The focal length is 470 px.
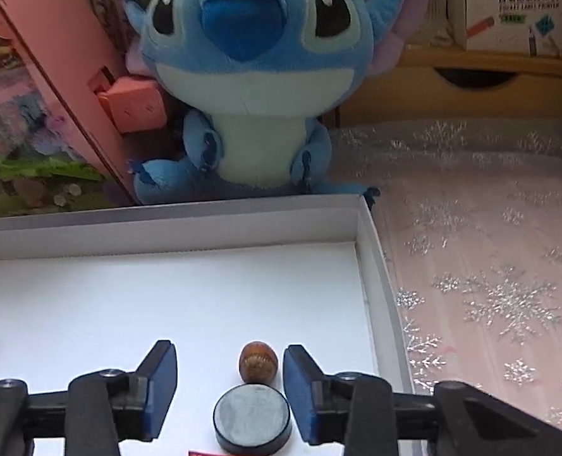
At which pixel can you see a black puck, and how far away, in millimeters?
(253, 418), 189 millimeters

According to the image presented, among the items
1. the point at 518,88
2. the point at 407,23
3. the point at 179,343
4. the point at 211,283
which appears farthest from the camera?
the point at 518,88

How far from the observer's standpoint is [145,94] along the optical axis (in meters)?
0.310

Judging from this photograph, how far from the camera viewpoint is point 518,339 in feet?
0.737

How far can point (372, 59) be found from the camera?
28.6cm

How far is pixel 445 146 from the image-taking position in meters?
0.363

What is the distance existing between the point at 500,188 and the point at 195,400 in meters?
0.266

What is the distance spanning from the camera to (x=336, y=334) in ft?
0.780

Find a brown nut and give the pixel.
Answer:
(258, 360)

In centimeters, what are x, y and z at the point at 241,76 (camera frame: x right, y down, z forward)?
(-2.2, -8.6, 25.8)

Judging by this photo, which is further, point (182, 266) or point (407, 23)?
point (407, 23)

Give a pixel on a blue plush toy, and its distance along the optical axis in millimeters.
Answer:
(253, 45), 246 millimeters

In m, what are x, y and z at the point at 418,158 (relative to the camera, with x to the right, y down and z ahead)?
(0.109, -0.055, 0.357)

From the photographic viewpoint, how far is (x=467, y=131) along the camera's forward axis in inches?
14.28

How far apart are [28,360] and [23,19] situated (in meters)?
0.217

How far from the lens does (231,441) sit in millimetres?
181

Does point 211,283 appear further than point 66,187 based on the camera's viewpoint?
No

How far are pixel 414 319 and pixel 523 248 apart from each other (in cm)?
10.2

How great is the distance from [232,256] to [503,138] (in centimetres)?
24.5

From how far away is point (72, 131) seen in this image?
0.292 metres
